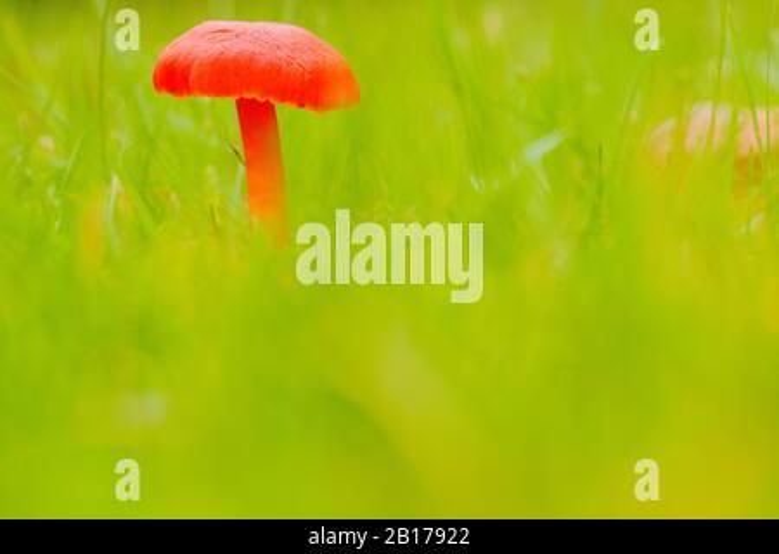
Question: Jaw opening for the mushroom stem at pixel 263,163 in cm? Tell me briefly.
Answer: About 0.6 centimetres.

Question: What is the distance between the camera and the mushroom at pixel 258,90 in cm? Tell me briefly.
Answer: Estimated at 33.8 centimetres.

